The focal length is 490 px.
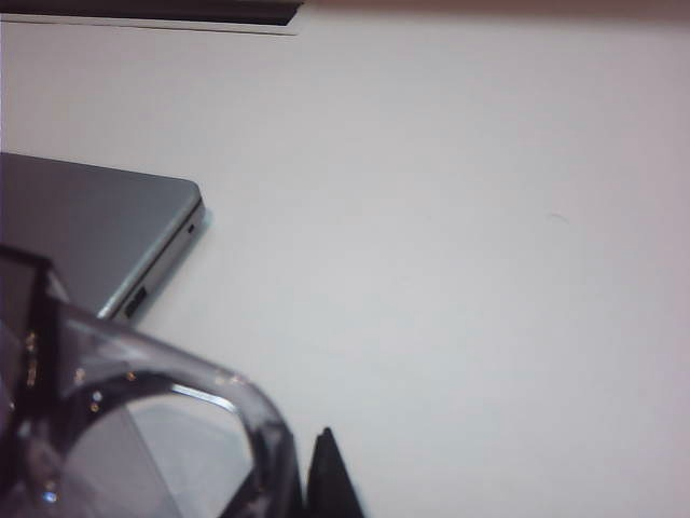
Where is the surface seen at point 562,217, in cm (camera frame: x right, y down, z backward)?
(10.0, -1.9, -23.3)

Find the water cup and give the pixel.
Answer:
(141, 433)

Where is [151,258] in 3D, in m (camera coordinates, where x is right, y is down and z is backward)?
(-0.082, 0.000, -0.201)

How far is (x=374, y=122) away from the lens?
0.982ft

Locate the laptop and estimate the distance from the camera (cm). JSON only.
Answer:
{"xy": [92, 231], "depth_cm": 21.2}

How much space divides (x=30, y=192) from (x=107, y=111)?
0.12 m

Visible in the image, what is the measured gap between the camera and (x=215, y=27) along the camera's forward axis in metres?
0.42

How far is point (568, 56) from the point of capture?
1.133ft

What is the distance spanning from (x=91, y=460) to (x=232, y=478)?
41 millimetres

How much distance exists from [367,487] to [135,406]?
0.08 m

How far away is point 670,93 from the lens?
1.004 feet

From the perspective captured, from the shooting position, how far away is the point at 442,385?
0.17 meters

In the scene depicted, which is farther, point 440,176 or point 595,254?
point 440,176

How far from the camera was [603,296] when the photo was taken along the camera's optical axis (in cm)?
20.0

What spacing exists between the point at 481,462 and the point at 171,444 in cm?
9.7

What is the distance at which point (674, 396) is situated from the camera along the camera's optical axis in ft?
0.55

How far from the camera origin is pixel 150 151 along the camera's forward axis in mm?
290

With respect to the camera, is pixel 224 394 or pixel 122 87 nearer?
pixel 224 394

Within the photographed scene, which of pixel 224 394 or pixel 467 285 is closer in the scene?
pixel 224 394
